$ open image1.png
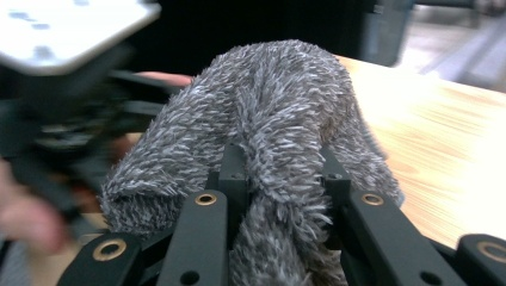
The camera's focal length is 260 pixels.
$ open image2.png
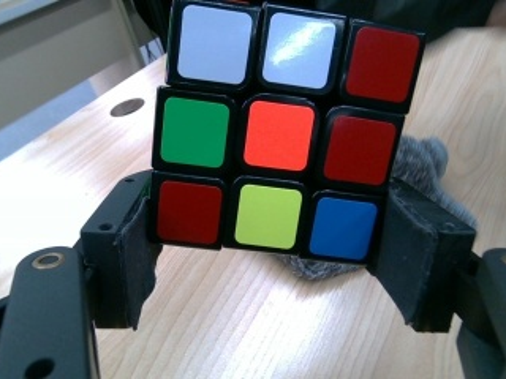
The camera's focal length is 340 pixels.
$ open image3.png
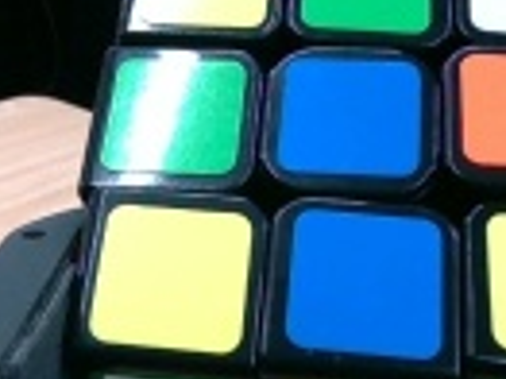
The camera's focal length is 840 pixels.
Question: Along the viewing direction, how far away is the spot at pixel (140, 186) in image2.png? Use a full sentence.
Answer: The range from the camera to the spot at pixel (140, 186) in image2.png is 0.091 m.

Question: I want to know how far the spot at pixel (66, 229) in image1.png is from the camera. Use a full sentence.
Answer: The camera is separated from the spot at pixel (66, 229) in image1.png by 0.107 m.

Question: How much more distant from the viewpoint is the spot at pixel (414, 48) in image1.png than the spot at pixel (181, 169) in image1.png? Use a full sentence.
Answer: Along the optical axis, the spot at pixel (414, 48) in image1.png lies beyond the spot at pixel (181, 169) in image1.png by 2.054 m.

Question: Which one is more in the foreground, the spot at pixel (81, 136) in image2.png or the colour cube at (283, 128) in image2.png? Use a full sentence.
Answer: Between the spot at pixel (81, 136) in image2.png and the colour cube at (283, 128) in image2.png, the one that comes first in depth is the colour cube at (283, 128) in image2.png.

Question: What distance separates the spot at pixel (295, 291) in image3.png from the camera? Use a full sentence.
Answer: Seen from the camera, the spot at pixel (295, 291) in image3.png lies at a depth of 0.086 m.

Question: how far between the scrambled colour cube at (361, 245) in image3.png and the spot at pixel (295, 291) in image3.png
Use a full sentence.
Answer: The vector from the scrambled colour cube at (361, 245) in image3.png to the spot at pixel (295, 291) in image3.png has a length of 0.009 m.

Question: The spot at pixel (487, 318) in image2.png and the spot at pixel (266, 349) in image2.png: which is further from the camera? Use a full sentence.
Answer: Of the pair the spot at pixel (487, 318) in image2.png and the spot at pixel (266, 349) in image2.png, the one farther out is the spot at pixel (266, 349) in image2.png.

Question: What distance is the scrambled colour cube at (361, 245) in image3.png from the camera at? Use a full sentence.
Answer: Judging by eye, the scrambled colour cube at (361, 245) in image3.png is 0.088 m from the camera.

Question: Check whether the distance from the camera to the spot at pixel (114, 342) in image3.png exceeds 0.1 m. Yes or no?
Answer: No

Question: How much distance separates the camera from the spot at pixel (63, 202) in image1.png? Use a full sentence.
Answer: The distance between the camera and the spot at pixel (63, 202) in image1.png comes out to 0.109 m.

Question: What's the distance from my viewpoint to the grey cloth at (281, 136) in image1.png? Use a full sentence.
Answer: The camera sees the grey cloth at (281, 136) in image1.png at a depth of 0.082 m.

